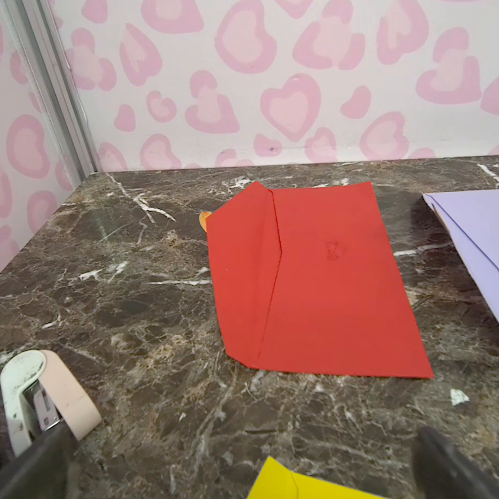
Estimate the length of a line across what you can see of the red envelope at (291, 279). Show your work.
Physical span: about 14.3 cm
Edge pixels: (212, 279), (401, 280)
Span in the image = sqrt((401 - 212)^2 + (280 - 279)^2) = 189 px
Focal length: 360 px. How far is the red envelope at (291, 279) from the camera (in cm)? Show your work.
Depth = focal length * physical span / span in the image = 360 * 14.3 / 189 = 27.2 cm
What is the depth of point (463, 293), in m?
0.259
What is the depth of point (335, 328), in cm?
24.5
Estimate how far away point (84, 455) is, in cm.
20.2
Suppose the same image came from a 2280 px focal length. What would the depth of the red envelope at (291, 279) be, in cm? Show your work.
Depth = focal length * physical span / span in the image = 2280 * 14.3 / 189 = 172.5 cm
